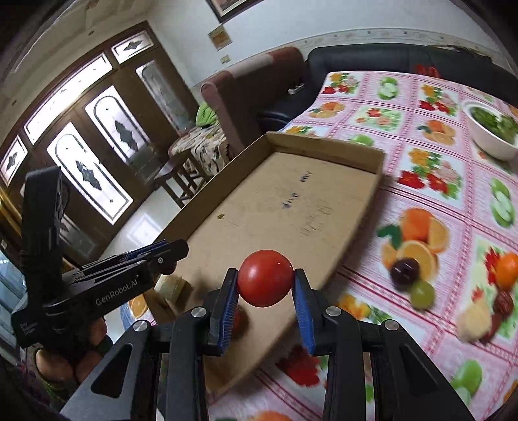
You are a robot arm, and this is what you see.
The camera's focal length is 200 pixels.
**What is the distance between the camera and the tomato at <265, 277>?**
103 mm

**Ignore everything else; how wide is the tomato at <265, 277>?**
31 mm

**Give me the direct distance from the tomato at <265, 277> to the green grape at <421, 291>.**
129 mm

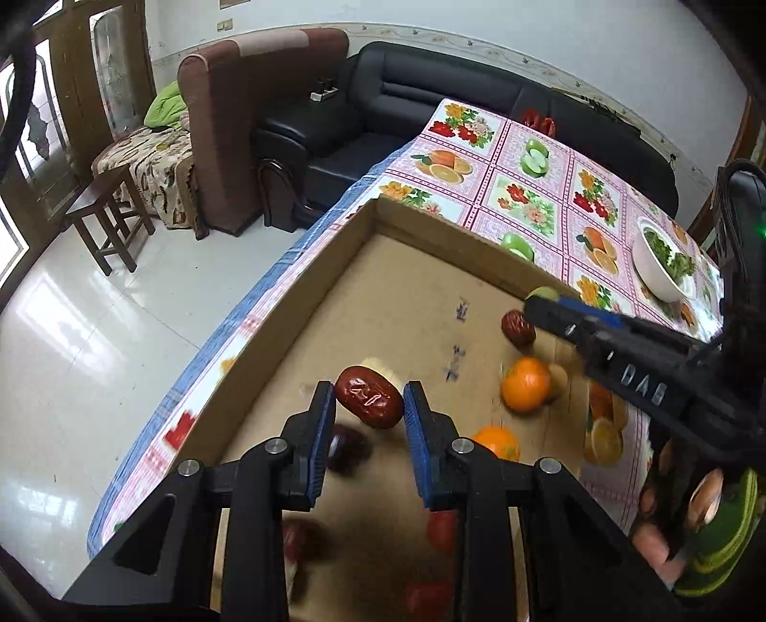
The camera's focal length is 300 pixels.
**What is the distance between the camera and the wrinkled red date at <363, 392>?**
118 mm

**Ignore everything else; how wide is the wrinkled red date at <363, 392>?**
20 mm

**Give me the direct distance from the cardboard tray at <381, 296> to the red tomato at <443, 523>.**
161 mm

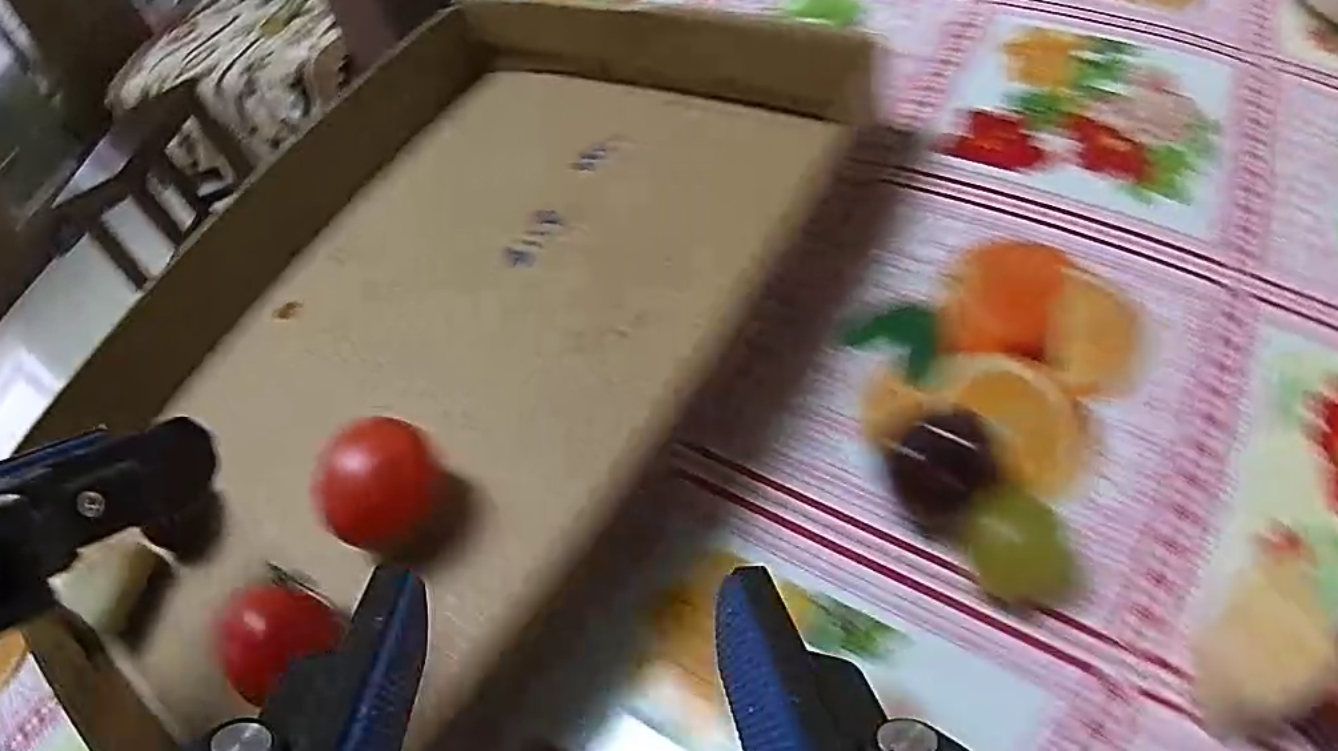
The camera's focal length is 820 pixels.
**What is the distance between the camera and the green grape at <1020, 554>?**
150 mm

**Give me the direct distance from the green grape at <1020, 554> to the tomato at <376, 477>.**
151 mm

